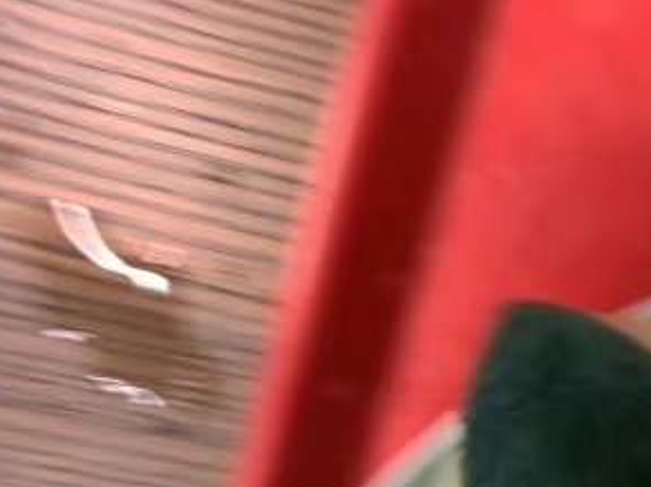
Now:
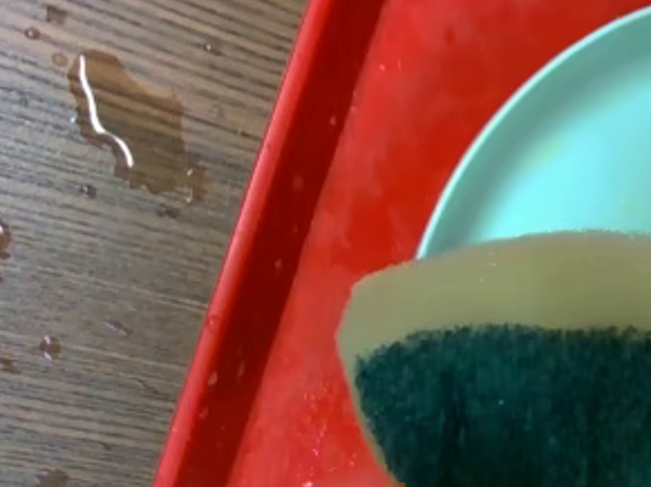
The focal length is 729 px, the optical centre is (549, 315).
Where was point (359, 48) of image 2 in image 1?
[433, 151]
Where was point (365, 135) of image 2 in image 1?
[452, 287]
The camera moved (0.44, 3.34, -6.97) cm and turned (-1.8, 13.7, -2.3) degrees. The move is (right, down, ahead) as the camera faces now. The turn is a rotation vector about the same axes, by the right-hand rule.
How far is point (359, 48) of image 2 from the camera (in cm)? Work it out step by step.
Match in image 1: (433, 151)
Lens distortion: small
With the camera's turn undone = (433, 151) rotated by (1.8, -13.7, 2.3) degrees = (250, 106)
Shift in x = 250 − 359 = -109 px
Pixels from centre = 250 − 549 = -299 px
Depth = (focal length × move right − pixels from centre × move ahead) / shift = (729 × 0.44 − (-299) × (-6.97)) / (-109) = (320.76 − 2084.03) / (-109) = -1763.27 / (-109) = 16.2 cm
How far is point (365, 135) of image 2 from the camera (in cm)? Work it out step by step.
Match in image 1: (452, 287)
Lens distortion: small
With the camera's turn undone = (452, 287) rotated by (1.8, -13.7, 2.3) degrees = (267, 254)
Shift in y = 254 − 135 = 119 px
Pixels from centre = 254 − 315 = -61 px
Depth = (focal length × move down − pixels from centre × move ahead) / shift = (729 × 3.34 − (-61) × (-6.97)) / 119 = (2434.86 − 425.17) / 119 = 2009.69 / 119 = 16.9 cm
